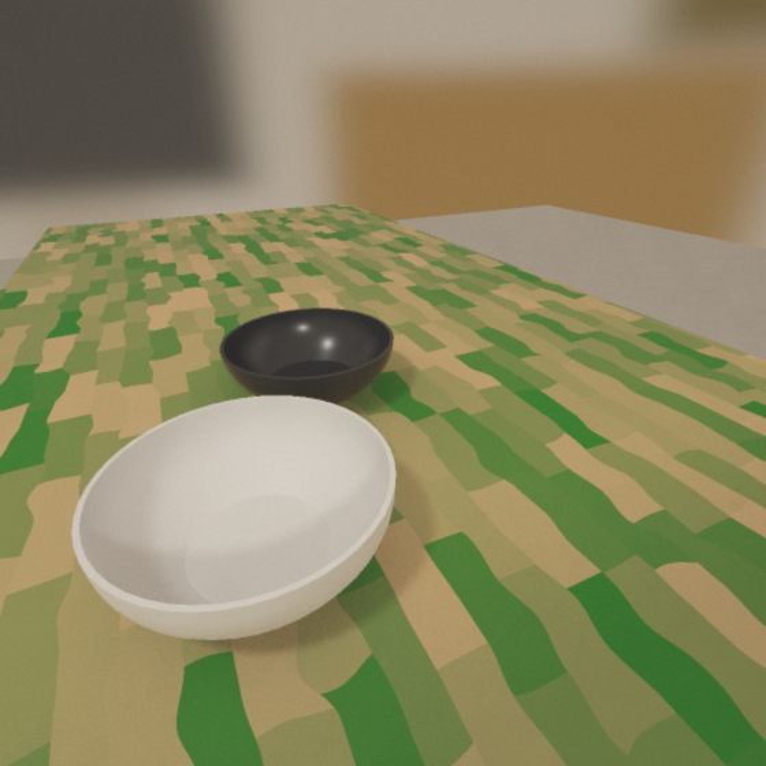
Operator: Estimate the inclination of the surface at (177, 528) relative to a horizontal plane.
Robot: Approx. 32 deg
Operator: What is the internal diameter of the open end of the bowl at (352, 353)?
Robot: Approx. 14.0 centimeters
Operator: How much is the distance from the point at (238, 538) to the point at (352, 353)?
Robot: Approx. 22.4 centimeters
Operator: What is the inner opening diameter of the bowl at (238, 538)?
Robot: Approx. 14.7 centimeters
